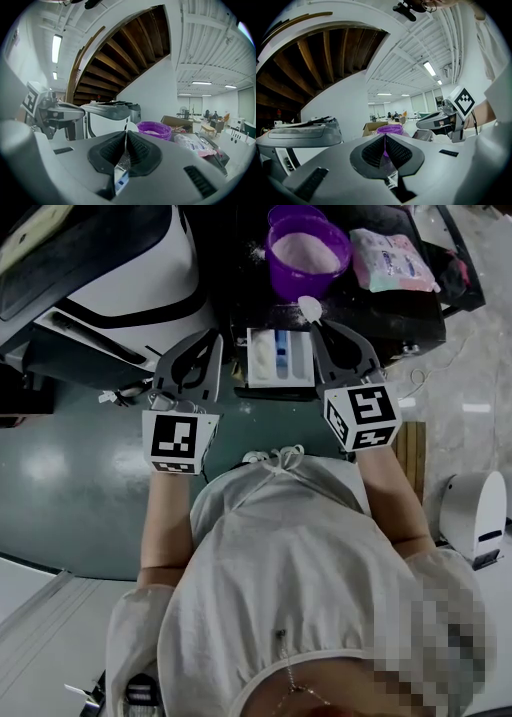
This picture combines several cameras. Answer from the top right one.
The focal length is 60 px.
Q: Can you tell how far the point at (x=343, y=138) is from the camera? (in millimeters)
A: 1158 mm from the camera.
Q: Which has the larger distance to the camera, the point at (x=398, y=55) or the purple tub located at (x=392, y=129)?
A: The point at (x=398, y=55), by depth.
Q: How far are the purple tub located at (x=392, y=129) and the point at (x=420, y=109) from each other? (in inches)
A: I'd say 207 in.
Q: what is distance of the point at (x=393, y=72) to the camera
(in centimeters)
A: Approximately 237 cm.
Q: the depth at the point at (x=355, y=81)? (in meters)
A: Roughly 1.59 m.
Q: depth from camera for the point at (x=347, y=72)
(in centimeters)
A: Somewhere near 137 cm.
